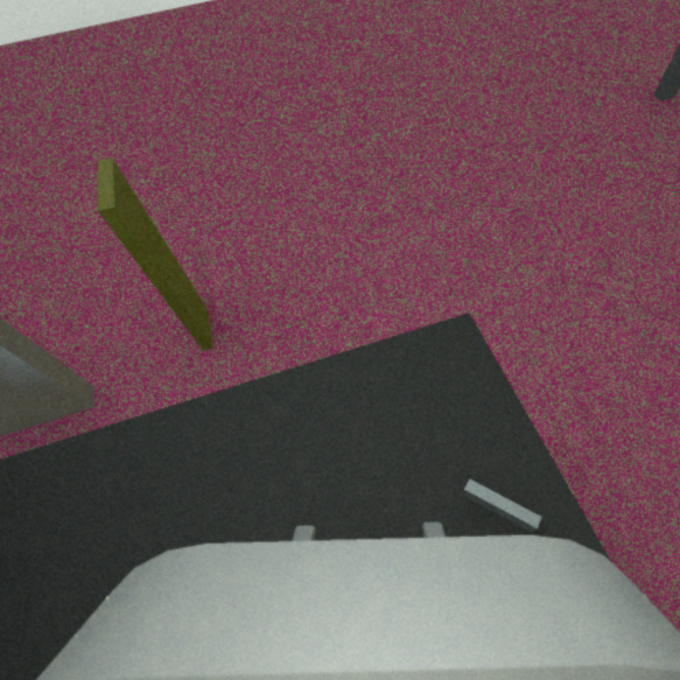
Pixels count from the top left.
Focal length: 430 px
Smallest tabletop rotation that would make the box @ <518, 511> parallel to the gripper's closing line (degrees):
32
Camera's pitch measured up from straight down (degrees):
33
